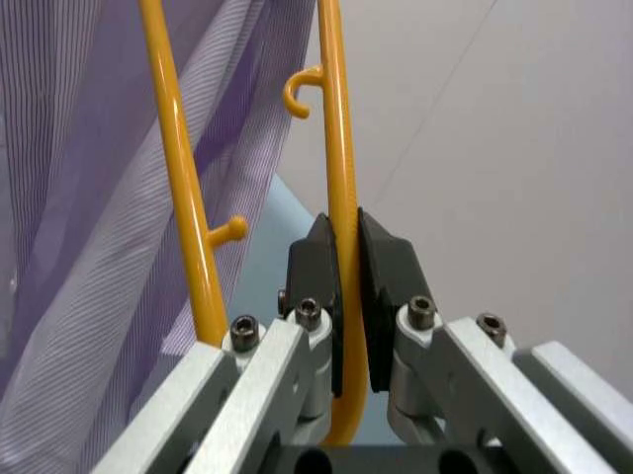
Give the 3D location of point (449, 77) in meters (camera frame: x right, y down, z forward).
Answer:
(0.280, -0.248, 0.673)

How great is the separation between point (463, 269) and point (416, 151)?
0.674 feet

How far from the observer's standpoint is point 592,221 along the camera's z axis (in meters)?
0.54

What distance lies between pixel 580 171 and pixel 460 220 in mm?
198

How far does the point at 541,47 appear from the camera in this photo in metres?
0.60

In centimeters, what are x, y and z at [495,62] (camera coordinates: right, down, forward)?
(35.4, -25.7, 63.6)

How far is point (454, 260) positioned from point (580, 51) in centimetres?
34.8

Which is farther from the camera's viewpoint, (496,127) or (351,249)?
(496,127)

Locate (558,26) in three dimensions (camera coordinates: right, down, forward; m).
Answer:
(0.446, -0.289, 0.594)

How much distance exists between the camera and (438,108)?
677 millimetres

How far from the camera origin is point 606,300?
0.52 m

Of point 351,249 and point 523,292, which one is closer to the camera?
point 351,249

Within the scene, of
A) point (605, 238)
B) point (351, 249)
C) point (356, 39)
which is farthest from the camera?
point (356, 39)

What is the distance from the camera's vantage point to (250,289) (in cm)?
73.3

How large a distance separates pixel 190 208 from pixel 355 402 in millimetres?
84

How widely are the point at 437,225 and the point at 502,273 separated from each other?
133 millimetres

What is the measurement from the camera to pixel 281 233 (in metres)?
0.72

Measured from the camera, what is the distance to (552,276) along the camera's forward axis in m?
0.56

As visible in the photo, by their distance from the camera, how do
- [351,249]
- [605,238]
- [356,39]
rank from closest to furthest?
[351,249]
[605,238]
[356,39]

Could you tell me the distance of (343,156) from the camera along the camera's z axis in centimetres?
13.7

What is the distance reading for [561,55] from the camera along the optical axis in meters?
0.59

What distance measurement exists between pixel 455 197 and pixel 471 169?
0.166ft

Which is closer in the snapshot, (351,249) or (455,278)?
(351,249)
